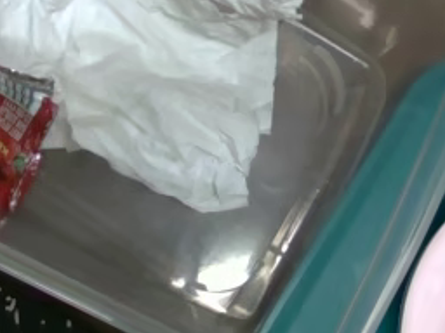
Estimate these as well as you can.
Now determine: point x=62, y=111 or point x=251, y=306, which is farther from the camera?
point x=251, y=306

Quick one: depth of the napkin near x=133, y=35?
around 27.4 cm

how far away is point x=35, y=156 from the camera in this shot
around 26.3 cm

depth from camera for point x=268, y=290
around 30.0 cm

Compute the depth of point x=258, y=288 in camera coordinates.
around 30.0 cm

What is the distance between the camera and point x=31, y=56?
around 26.1 cm

